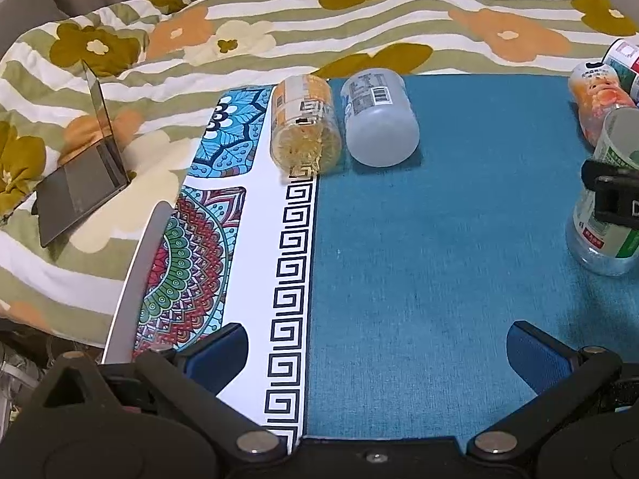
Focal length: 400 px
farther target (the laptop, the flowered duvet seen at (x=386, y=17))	The flowered duvet
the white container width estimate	5.6 cm
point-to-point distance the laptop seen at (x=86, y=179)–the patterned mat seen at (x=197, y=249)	56.9 cm
